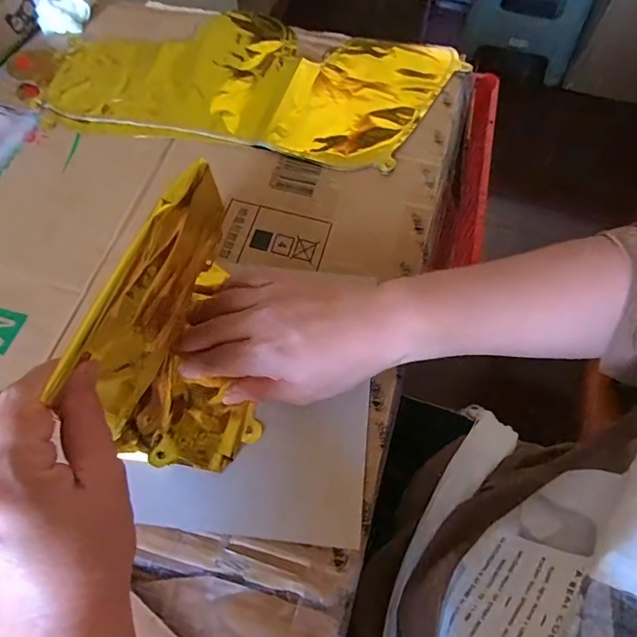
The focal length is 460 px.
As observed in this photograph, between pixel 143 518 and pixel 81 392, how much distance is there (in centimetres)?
11.1

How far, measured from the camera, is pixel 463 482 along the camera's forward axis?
1.492 ft

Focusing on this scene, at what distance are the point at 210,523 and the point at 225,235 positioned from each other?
0.218 meters

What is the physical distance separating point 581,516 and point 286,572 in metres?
0.197

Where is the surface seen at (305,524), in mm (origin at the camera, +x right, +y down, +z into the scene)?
(-8, 129, 288)

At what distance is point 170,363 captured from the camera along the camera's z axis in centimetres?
32.7

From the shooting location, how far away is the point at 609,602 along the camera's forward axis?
19.8 cm

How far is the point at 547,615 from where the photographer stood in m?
0.266

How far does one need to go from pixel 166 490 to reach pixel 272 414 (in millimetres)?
81

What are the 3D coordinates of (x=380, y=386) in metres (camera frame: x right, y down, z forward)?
(0.045, 0.049, 0.328)

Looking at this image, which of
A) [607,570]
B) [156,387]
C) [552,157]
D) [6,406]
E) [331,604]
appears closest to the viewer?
[6,406]

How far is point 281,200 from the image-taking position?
395mm

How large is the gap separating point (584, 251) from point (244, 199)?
0.864 ft

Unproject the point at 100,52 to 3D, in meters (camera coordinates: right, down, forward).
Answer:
(-0.222, -0.271, 0.464)

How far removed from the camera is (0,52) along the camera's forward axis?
476 mm

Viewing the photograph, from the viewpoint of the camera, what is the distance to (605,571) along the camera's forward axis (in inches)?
8.20

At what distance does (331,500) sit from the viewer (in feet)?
0.969

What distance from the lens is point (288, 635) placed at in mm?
266

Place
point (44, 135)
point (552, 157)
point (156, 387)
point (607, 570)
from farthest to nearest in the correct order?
point (552, 157), point (44, 135), point (156, 387), point (607, 570)

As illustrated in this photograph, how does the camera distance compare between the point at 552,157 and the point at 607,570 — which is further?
the point at 552,157

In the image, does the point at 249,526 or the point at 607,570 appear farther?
the point at 249,526

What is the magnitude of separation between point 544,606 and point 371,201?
0.315 m

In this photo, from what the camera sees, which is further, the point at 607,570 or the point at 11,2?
the point at 11,2
